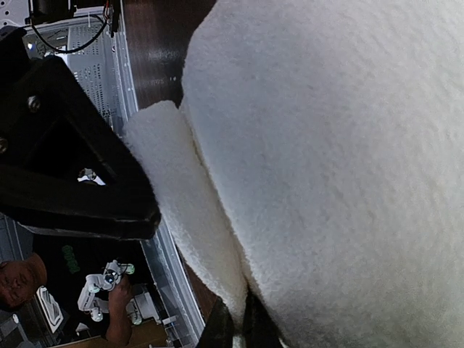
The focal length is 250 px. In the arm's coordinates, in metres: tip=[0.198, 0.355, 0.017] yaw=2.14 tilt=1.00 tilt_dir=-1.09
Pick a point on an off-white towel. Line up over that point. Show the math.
Off-white towel: at (326, 167)
Where the gripper would land: (259, 293)
Gap right in the image: about 0.017 m
Gap up in the image: about 0.059 m
Image right, in the arm's axes = (cos(yaw), sin(yaw)) = (cos(2.14), sin(2.14)) = (-0.539, 0.842)
Image up, in the arm's axes = (-sin(yaw), cos(yaw)) = (-0.842, -0.539)
Move = gap right * image right + gap up * image up = 0.017 * (-0.539, 0.842) + 0.059 * (-0.842, -0.539) = (-0.059, -0.017) m
Target = tip + move = (0.198, 0.355) + (-0.059, -0.017) = (0.139, 0.338) m
Length of the move = sqrt((-0.059)^2 + (-0.017)^2) = 0.061 m
Lined up already (within 0.02 m)? 0.061 >= 0.02, so no
